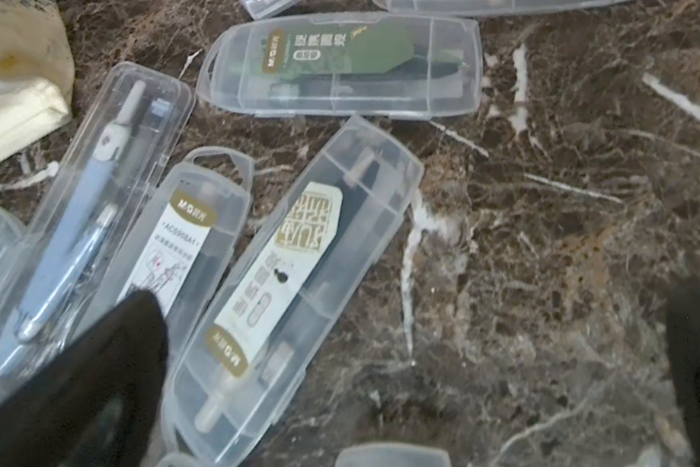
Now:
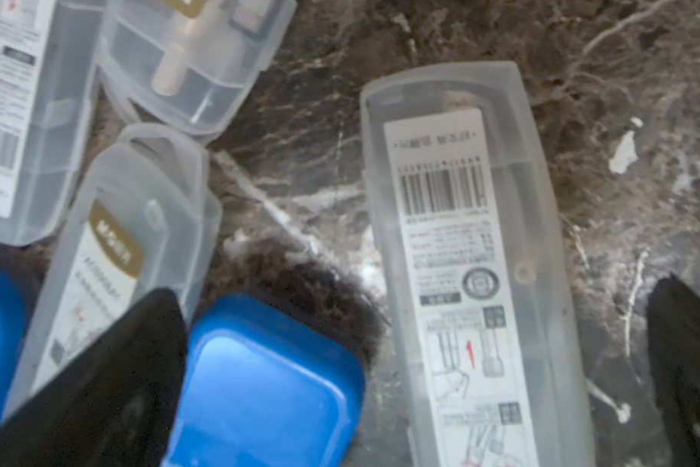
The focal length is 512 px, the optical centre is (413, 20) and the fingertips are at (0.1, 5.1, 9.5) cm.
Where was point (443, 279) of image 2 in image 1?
out of view
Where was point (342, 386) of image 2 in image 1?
out of view
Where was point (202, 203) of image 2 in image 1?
out of view
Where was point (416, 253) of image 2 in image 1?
out of view
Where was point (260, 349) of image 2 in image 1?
out of view
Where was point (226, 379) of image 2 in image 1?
out of view
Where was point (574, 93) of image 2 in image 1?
out of view
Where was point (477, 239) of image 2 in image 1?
out of view
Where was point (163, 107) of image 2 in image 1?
[197, 442]
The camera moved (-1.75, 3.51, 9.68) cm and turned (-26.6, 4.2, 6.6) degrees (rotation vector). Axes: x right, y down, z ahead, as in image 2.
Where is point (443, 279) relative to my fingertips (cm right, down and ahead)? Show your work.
Same point in image 1: out of view, so can't triangulate
Depth ≈ 12.7 cm
Right of the camera ≈ 0.8 cm
Down from the camera ≈ 6.0 cm
From the fingertips = (right, down, depth) - fingertips = (0.8, 6.0, 12.7) - (0.1, 5.1, 9.5) = (0.7, 0.9, 3.2) cm
Between the fingers? no
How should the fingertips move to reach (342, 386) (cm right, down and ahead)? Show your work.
Same point in image 1: out of view, so can't triangulate
Depth ≈ 13.5 cm
Right of the camera ≈ -1.9 cm
Down from the camera ≈ 9.0 cm
From the fingertips = (right, down, depth) - fingertips = (-1.9, 9.0, 13.5) - (0.1, 5.1, 9.5) = (-2.0, 3.9, 4.0) cm
Between the fingers? no
